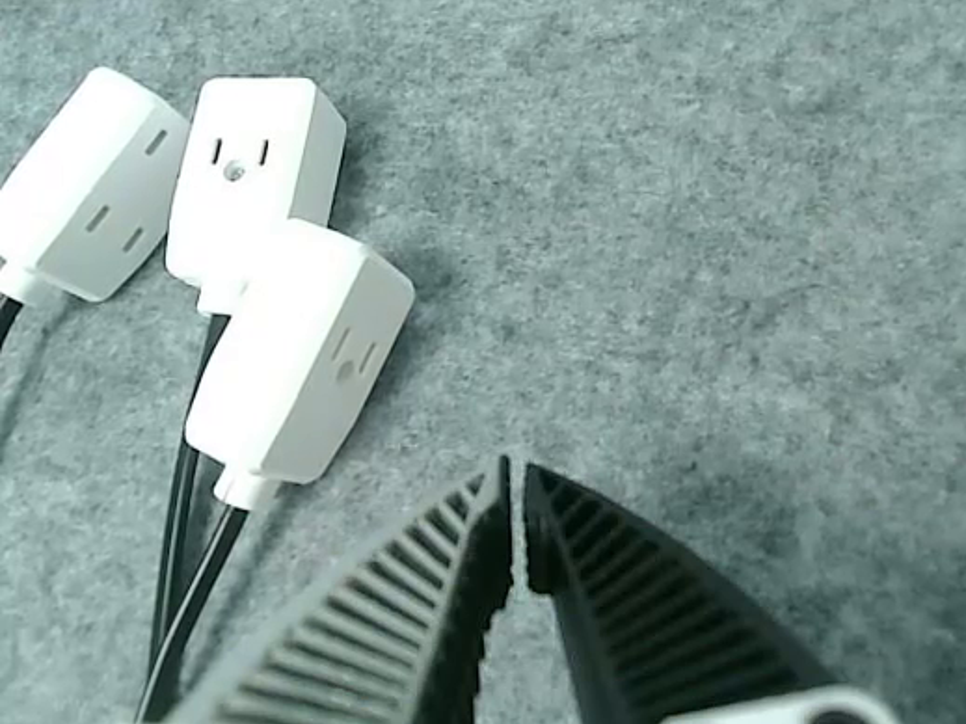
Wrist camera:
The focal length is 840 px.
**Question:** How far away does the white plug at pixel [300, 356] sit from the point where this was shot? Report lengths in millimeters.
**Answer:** 160 mm

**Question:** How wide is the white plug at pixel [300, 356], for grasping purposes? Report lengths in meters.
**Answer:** 0.031 m

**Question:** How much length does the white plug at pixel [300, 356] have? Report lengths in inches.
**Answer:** 2.2 in

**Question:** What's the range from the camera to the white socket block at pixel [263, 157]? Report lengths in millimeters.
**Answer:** 190 mm

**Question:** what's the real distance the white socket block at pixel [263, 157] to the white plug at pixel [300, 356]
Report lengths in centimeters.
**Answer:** 5.6 cm

